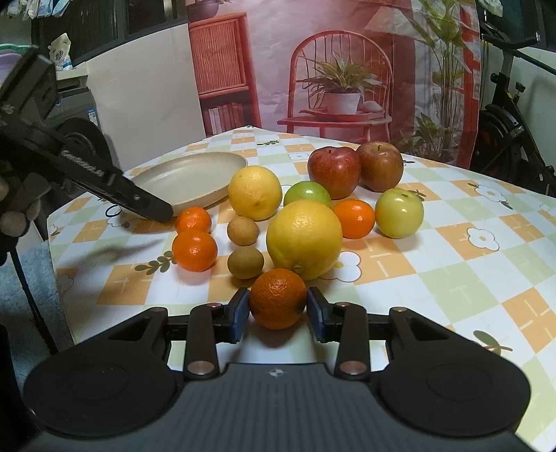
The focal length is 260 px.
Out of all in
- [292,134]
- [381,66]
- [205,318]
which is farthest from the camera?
[381,66]

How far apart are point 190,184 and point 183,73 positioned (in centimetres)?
97.2

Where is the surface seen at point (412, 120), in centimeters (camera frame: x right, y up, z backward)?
(56.6, 45.4, -90.5)

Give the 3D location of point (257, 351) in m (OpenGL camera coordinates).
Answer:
(-0.012, -0.076, -0.148)

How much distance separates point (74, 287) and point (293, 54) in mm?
914

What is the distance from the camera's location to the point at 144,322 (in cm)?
8.0

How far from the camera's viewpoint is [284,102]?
2.822ft

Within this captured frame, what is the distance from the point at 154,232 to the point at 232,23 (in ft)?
2.663

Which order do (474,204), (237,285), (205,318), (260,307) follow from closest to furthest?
(205,318) < (260,307) < (237,285) < (474,204)

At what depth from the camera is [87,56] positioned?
0.907 meters

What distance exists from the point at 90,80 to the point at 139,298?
141.1 centimetres

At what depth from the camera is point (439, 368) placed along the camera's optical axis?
49 millimetres

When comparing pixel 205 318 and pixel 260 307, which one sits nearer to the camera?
pixel 205 318

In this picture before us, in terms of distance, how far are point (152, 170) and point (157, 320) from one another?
0.382 metres

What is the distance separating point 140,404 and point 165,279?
18.2 cm

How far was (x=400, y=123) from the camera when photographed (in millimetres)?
914

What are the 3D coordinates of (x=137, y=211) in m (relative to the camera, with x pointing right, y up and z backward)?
(-0.105, 0.014, -0.174)

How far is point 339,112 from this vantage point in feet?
2.914

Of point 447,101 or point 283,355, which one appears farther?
point 447,101

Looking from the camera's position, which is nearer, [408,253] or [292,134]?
[408,253]

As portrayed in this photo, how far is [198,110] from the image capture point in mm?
1100

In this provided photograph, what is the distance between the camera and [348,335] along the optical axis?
2.87 inches

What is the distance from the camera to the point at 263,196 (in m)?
0.243
